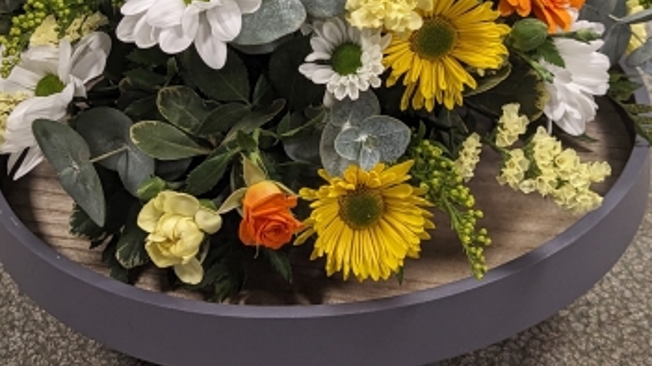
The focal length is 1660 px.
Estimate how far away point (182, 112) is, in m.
0.723
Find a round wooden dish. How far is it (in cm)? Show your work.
Pixel: (326, 303)
Edge pixels: (25, 292), (621, 253)
Size in pixels = √((621 - 25)² + (292 - 253)²) = 597 px
Real size ≈ 26.2 cm
Distance = focal length × real size / size in pixels = 1660 × 26.2 / 597 = 72.9 cm
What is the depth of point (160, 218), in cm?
71.2
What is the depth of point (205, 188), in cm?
71.7
